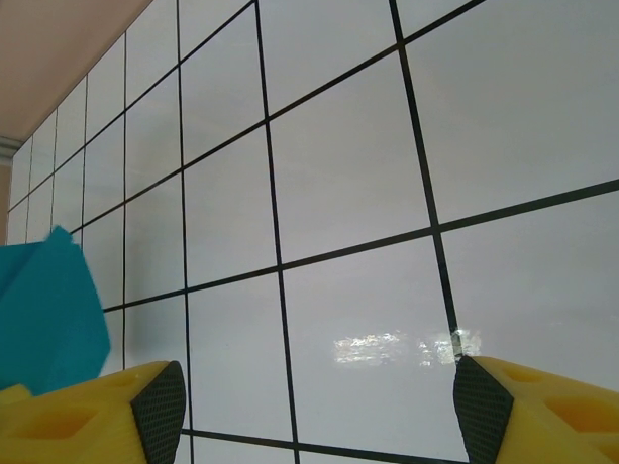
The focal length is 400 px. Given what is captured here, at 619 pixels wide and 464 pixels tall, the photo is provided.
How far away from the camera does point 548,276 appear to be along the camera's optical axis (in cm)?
15.2

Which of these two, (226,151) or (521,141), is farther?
(226,151)

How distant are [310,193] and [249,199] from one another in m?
0.053

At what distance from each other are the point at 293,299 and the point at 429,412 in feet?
0.311

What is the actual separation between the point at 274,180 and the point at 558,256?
0.164m

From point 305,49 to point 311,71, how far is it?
0.056 ft

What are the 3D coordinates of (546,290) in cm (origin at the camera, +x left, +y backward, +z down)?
(-9.1, -15.1, 2.2)

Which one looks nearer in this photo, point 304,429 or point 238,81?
point 304,429

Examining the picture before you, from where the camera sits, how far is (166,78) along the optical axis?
36.3 centimetres

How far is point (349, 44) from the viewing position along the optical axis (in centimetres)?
22.9

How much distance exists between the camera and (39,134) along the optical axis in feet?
1.946

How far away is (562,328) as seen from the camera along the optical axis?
14.7 centimetres

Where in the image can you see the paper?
(38, 310)

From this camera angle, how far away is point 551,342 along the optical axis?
14.8cm

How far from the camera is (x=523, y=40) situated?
0.168 m

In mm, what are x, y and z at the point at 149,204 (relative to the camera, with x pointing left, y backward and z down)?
(142, -355, -25)

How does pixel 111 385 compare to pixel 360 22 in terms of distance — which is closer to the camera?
pixel 111 385

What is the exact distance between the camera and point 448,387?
0.171 meters
